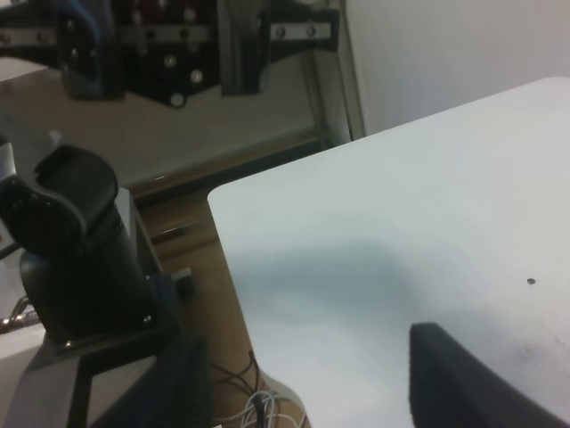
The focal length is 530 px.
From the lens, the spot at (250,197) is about seventy-five centimetres away.
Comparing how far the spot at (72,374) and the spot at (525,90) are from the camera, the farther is the spot at (525,90).
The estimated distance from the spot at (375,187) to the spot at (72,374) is forty-three centimetres.
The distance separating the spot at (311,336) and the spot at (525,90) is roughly sixty-three centimetres.
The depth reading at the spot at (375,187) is seventy centimetres.
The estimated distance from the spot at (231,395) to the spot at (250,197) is eighty-six centimetres.
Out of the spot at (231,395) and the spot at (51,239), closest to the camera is the spot at (51,239).
